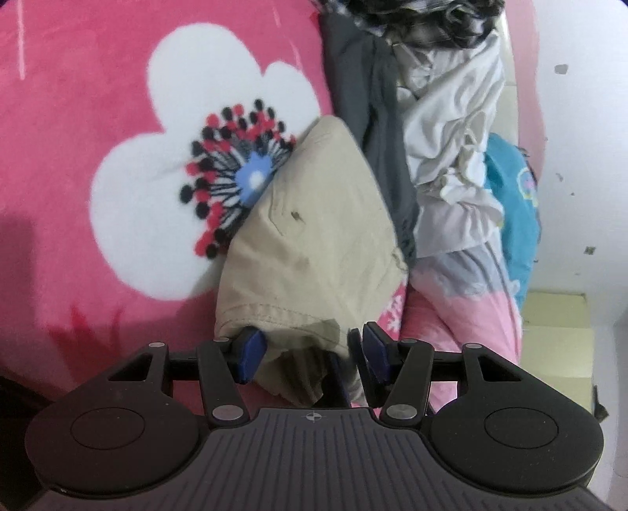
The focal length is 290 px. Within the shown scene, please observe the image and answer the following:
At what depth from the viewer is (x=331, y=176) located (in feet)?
0.751

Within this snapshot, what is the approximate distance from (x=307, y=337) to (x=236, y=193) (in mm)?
104

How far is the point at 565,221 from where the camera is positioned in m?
1.223

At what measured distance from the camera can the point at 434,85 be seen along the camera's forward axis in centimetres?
35.6

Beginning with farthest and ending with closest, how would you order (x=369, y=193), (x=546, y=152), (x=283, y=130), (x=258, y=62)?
1. (x=546, y=152)
2. (x=369, y=193)
3. (x=283, y=130)
4. (x=258, y=62)

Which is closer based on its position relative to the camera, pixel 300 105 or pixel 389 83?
pixel 300 105

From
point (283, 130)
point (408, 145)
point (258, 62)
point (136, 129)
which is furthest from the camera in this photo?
point (408, 145)

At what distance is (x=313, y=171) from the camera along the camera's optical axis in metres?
0.217

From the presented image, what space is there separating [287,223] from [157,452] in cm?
16.2

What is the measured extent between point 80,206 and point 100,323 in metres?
0.058

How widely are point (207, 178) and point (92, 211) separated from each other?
0.075 metres

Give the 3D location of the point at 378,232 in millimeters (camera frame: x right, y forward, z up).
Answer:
(62, 284, 30)

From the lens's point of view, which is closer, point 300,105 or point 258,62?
point 258,62

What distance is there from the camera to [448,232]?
1.709 feet

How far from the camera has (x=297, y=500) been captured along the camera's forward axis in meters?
0.039

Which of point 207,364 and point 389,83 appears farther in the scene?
point 389,83

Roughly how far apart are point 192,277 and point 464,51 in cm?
46.1

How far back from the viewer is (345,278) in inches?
9.86

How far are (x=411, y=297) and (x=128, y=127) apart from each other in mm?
593

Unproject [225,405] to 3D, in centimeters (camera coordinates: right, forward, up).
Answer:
(-2.2, 6.6, -3.5)

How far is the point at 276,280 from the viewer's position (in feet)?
0.541

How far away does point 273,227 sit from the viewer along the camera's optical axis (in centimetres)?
18.3

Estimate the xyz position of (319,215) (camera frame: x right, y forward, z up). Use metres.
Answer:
(0.004, 0.216, 0.035)
